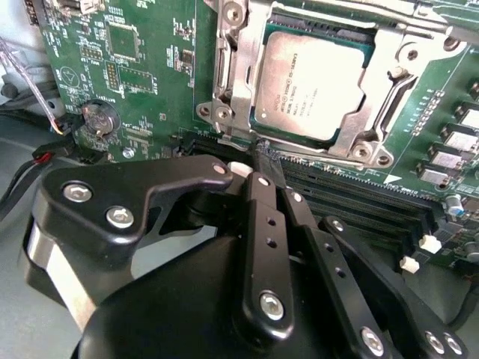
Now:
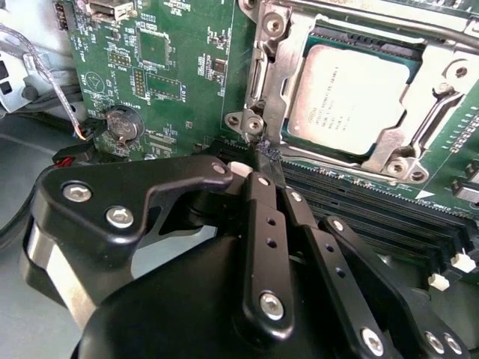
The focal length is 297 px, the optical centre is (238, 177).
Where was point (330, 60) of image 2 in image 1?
[289, 47]
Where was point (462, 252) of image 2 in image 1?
[429, 233]
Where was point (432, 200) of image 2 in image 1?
[400, 184]
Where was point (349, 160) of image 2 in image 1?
[316, 146]
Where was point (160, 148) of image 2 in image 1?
[137, 141]
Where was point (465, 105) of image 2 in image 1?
[420, 87]
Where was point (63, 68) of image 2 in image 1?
[40, 64]
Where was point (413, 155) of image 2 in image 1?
[376, 139]
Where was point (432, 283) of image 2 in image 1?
[403, 265]
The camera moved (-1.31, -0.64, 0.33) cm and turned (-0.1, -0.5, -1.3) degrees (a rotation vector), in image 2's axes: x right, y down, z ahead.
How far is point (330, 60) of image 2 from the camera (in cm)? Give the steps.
Same point in image 1: (289, 47)
Lens distortion: small
With the camera's turn undone = (289, 47) rotated by (0.1, 0.5, 1.3) degrees = (295, 47)
Disparity in x = 295 - 330 = -35 px
Pixels from centre = 295 - 238 = 57 px
Depth = (focal length * move right - pixels from centre * move ahead) / disparity = (297 * (-1.31) - 57 * 0.33) / (-35) = (-389.07 - 18.81) / (-35) = -407.88 / (-35) = 11.7 cm
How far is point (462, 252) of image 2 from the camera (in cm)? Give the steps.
Same point in image 1: (429, 233)
Lens distortion: small
With the camera's turn undone = (429, 233) rotated by (0.1, 0.5, 1.3) degrees = (431, 237)
Disparity in x = 431 - 462 = -31 px
Pixels from centre = 431 - 238 = 193 px
Depth = (focal length * move right - pixels from centre * move ahead) / disparity = (297 * (-1.31) - 193 * 0.33) / (-31) = (-389.07 - 63.69) / (-31) = -452.76 / (-31) = 14.6 cm
